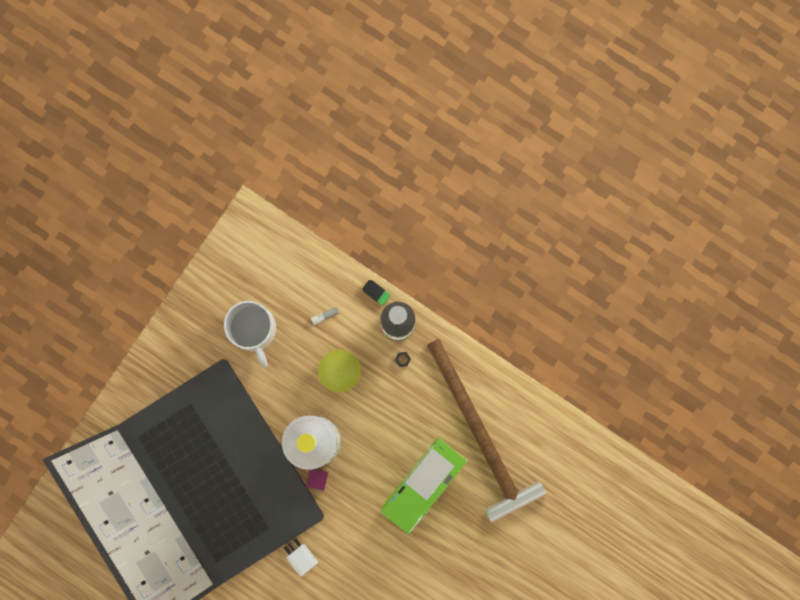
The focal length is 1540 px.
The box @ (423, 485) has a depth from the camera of 2.54 metres.
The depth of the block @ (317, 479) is 2.71 metres.
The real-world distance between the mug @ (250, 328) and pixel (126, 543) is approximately 0.44 metres.
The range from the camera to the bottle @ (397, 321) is 2.54 metres.
